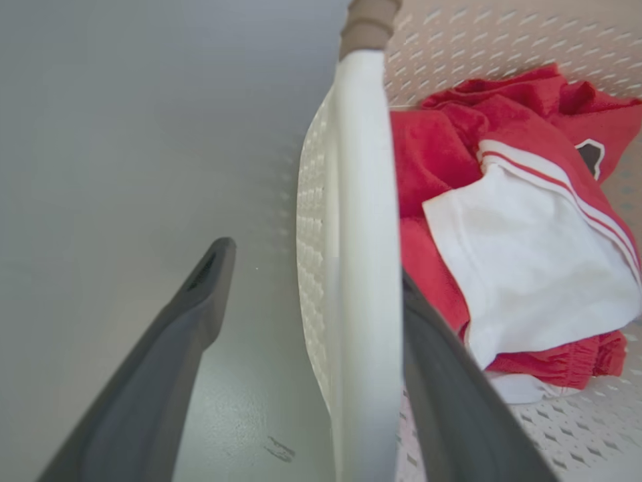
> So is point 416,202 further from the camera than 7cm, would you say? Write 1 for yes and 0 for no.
1
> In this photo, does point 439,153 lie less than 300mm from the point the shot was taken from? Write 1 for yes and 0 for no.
1
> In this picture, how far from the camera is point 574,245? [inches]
Roughly 6.0in from the viewpoint.
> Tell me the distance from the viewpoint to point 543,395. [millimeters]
Roughly 196mm.
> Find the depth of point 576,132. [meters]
I'd estimate 0.180m.
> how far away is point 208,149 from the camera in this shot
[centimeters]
It's 18.3cm away.
